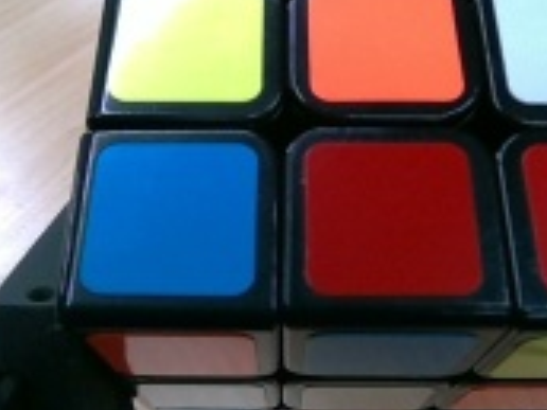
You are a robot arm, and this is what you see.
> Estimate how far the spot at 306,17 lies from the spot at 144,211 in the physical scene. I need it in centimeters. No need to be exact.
3
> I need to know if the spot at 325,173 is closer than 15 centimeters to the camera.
yes
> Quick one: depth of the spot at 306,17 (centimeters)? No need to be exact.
8
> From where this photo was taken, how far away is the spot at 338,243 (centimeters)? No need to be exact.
7
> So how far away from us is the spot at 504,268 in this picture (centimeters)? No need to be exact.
7
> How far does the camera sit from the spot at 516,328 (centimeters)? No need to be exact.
7
